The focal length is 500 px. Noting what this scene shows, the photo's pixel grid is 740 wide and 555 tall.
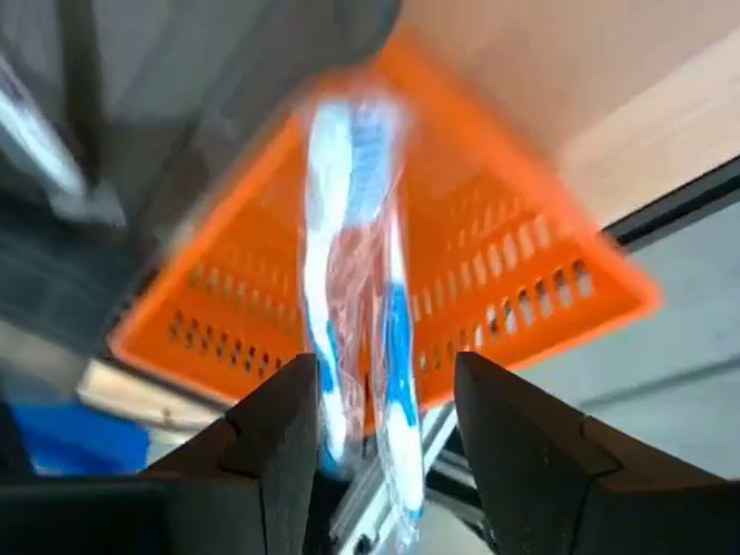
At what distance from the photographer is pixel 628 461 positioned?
0.205 feet

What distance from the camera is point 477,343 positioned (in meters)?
0.187

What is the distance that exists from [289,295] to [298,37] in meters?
0.121

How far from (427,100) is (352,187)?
2.4 cm

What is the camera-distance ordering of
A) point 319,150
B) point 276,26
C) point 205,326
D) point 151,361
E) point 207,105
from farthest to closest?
point 205,326 > point 151,361 > point 207,105 > point 276,26 > point 319,150

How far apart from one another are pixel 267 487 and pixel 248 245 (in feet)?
0.544

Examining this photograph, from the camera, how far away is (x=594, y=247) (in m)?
0.130

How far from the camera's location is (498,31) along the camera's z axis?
0.476 feet

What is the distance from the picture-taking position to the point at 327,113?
0.100 meters

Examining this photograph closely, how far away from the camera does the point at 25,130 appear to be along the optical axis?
0.474ft

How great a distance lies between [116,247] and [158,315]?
0.125 ft

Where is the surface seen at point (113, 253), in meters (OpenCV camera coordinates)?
(-0.109, -0.010, 0.204)

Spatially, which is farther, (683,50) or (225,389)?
(225,389)

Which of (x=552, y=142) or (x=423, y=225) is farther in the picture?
(x=423, y=225)

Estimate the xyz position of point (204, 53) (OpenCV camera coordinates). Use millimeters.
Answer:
(-52, -69, 152)

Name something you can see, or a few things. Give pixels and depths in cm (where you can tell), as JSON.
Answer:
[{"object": "blue toothbrush", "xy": [349, 293]}, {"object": "orange basket", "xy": [517, 264], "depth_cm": 18.5}]

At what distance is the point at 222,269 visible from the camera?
0.709ft

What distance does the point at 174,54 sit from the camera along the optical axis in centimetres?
15.2
